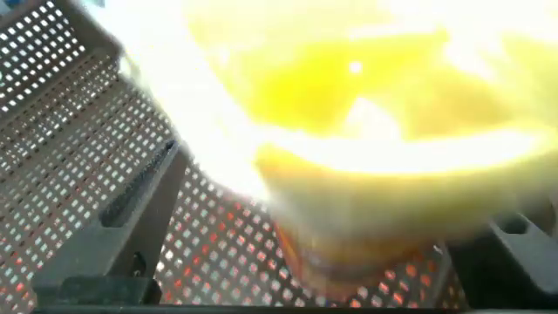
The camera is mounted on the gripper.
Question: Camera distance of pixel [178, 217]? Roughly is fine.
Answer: around 25 centimetres

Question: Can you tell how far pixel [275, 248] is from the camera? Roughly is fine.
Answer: around 23 centimetres

